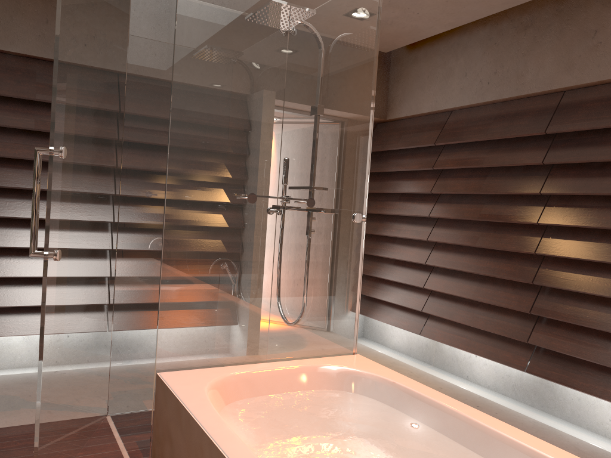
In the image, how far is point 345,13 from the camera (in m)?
2.24

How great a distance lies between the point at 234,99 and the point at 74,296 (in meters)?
1.01

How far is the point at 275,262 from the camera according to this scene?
2152 millimetres

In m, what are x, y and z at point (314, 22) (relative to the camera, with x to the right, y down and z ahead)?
(0.04, -0.85, 2.17)

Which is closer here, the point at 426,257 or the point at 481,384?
the point at 481,384

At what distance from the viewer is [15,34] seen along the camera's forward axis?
3352 millimetres

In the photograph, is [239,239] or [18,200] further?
[18,200]

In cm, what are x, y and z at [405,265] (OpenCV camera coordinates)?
(85, 31, 452)

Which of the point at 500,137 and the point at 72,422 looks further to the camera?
the point at 500,137

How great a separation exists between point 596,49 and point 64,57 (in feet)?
9.49

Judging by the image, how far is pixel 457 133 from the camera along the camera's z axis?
157 inches

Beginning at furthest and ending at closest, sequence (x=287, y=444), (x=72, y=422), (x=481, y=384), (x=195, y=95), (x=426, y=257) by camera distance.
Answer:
(x=426, y=257), (x=481, y=384), (x=72, y=422), (x=195, y=95), (x=287, y=444)

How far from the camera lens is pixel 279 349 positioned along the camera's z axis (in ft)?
7.18

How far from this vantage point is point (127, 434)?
2.52 meters

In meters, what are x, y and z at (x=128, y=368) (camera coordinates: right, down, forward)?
(-0.92, 0.73, 2.76)

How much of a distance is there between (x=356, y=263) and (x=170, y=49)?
1.49 meters

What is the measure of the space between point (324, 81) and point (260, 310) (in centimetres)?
98

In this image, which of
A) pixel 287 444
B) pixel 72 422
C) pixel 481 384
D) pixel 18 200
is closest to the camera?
pixel 287 444

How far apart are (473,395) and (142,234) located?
2.31 meters

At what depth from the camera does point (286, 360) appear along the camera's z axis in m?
2.21

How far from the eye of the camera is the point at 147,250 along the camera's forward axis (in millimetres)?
2772

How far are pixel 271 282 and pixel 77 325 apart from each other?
2.69 feet

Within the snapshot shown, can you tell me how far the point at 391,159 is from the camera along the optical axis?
471 cm
